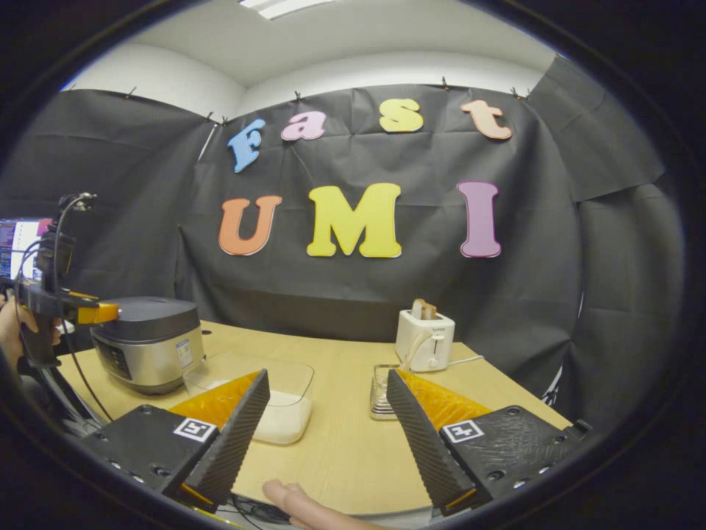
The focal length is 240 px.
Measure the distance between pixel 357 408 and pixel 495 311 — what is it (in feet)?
2.079

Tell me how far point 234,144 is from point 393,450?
1.519 m

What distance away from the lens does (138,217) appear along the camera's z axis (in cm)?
77.4

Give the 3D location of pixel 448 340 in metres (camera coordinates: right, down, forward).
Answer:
(0.255, 0.213, 0.569)

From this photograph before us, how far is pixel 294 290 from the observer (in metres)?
0.897

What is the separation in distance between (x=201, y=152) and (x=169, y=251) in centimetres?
67.4

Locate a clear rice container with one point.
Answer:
(287, 417)

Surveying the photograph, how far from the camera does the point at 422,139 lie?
833 mm

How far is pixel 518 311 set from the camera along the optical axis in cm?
72.5

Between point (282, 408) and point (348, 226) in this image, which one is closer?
point (282, 408)

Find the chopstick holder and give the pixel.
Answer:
(382,390)

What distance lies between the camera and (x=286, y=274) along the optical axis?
2.992 ft

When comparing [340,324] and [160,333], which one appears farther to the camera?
[340,324]

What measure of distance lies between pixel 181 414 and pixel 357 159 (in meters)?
1.011

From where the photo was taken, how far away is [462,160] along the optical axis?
2.572 ft

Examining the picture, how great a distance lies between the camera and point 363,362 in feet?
2.163

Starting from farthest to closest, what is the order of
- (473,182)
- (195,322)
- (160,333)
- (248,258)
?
(248,258), (473,182), (195,322), (160,333)

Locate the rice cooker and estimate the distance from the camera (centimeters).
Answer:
(149, 342), 30.4 centimeters

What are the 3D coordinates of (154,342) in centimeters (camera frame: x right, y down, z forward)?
(-36.5, 15.4, 31.2)

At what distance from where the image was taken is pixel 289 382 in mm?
406
